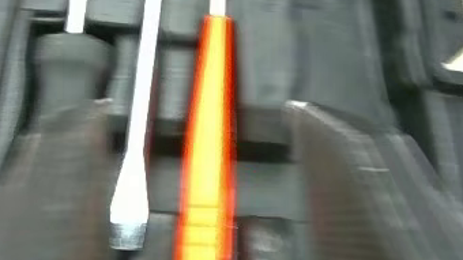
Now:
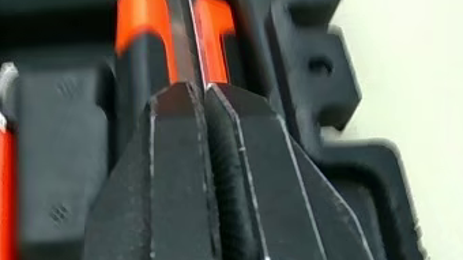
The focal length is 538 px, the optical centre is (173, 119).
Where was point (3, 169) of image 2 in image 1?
[224, 54]
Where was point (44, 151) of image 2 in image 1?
[254, 47]
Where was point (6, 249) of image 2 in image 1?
[231, 107]
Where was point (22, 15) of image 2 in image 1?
out of view
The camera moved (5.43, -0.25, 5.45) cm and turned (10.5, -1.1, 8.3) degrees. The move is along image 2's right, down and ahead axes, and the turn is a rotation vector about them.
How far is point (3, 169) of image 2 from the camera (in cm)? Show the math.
Match in image 1: (224, 54)
Lens distortion: small
Without the rotation = (224, 54) rotated by (-10.5, 1.1, -8.3) degrees = (231, 145)
Shift in x = 231 - 3 = 228 px
Pixels from centre = 231 - 173 = 58 px
Depth = (focal length * move right - pixels from centre * move ahead) / shift = (538 * 5.43 - 58 * 5.45) / 228 = (2921.34 - 316.1) / 228 = 2605.24 / 228 = 11.4 cm
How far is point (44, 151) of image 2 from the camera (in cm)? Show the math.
Match in image 1: (254, 47)
Lens distortion: small
Without the rotation = (254, 47) rotated by (-10.5, 1.1, -8.3) degrees = (260, 134)
Shift in x = 260 - 44 = 216 px
Pixels from centre = 260 - 173 = 87 px
Depth = (focal length * move right - pixels from centre * move ahead) / shift = (538 * 5.43 - 87 * 5.45) / 216 = (2921.34 - 474.15) / 216 = 2447.19 / 216 = 11.3 cm
